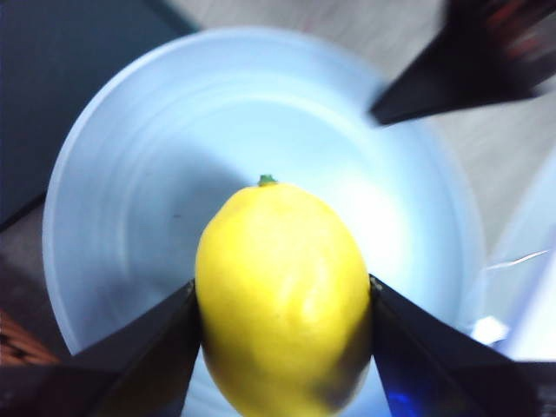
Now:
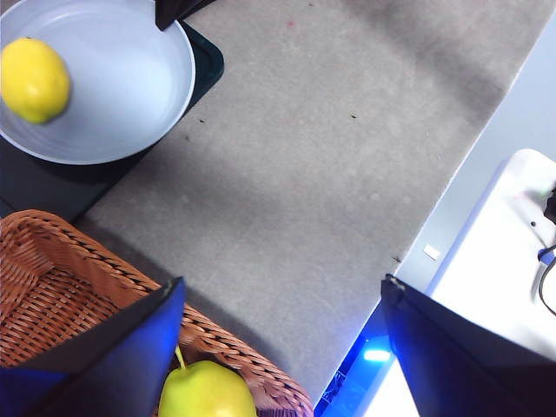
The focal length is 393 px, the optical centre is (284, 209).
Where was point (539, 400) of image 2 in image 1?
on the gripper
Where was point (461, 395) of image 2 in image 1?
on the gripper
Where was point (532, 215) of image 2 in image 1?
out of view
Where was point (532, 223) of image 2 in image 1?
out of view
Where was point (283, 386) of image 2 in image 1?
out of view
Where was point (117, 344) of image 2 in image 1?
on the gripper
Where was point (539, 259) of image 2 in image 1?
out of view
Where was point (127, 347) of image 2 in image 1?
on the gripper
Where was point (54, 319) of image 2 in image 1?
out of view
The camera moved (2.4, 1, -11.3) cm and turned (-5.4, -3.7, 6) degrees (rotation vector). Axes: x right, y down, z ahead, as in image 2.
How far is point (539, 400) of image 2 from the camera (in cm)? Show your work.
Match in image 1: it moves with the camera, so can't triangulate
Depth by eye: about 5.3 cm
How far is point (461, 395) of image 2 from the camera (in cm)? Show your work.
Match in image 1: it moves with the camera, so can't triangulate
Depth by eye: about 5.2 cm
